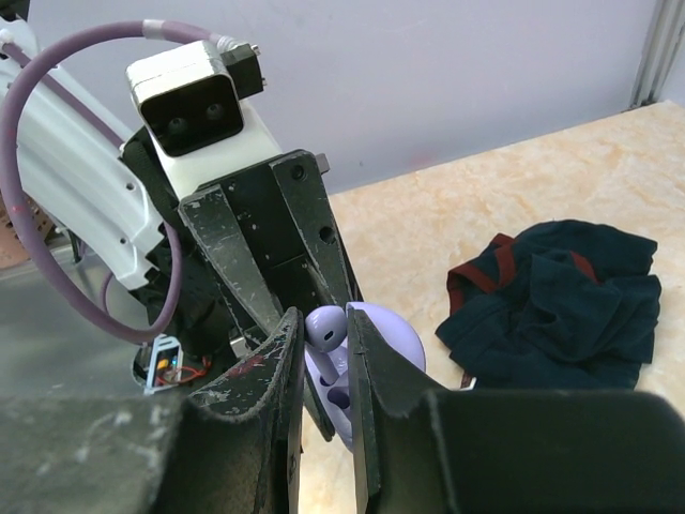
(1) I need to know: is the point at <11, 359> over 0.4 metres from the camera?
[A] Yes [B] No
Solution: A
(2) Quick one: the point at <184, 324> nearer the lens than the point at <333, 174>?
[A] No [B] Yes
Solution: B
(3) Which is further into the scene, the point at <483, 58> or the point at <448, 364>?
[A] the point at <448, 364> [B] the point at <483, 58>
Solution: B
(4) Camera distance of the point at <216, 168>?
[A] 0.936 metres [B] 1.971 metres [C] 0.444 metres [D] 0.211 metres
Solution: D
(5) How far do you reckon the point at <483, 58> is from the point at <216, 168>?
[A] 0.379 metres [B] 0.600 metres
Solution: B
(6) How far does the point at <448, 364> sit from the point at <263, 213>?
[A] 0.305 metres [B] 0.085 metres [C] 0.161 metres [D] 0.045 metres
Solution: A
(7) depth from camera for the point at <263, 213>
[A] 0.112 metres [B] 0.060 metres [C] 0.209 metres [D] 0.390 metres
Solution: C
